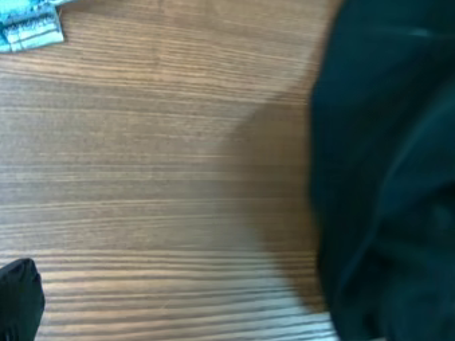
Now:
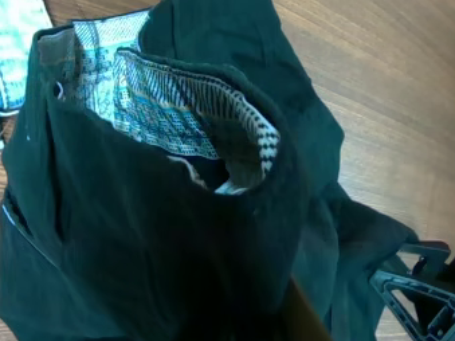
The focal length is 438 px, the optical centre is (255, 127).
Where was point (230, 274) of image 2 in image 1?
on the gripper
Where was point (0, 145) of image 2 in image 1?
[59, 37]
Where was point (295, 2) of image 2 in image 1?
out of view
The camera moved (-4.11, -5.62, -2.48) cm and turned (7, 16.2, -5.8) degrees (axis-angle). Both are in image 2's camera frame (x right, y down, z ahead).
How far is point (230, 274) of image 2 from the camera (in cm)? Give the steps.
Same point in image 1: it moves with the camera, so can't triangulate
Depth by eye ≈ 8.0 cm
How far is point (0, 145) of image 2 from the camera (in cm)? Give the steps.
Same point in image 1: (59, 37)
Lens distortion: small
Without the rotation = (59, 37) rotated by (-7, -16.2, 5.8) degrees = (-99, 51)
Parallax in x = -99 − 0 = -99 px
Pixels from centre = -99 − 255 = -354 px
Depth = (focal length × move right − pixels from centre × move ahead) / parallax = (438 × (-4.11) − (-354) × (-2.48)) / (-99) = (-1800.18 − 877.92) / (-99) = -2678.1 / (-99) = 27.1 cm
